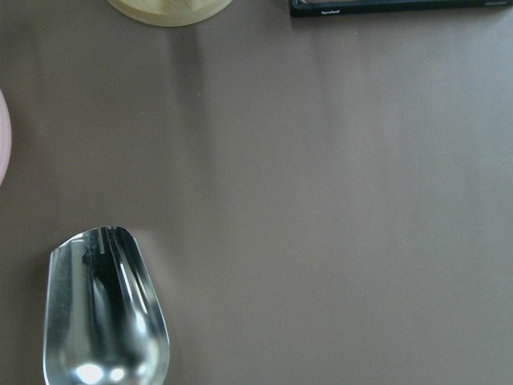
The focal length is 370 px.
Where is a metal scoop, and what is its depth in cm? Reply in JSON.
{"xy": [104, 322], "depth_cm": 29.1}
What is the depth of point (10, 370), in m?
0.316
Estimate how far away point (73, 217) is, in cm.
31.6
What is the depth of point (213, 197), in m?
0.321
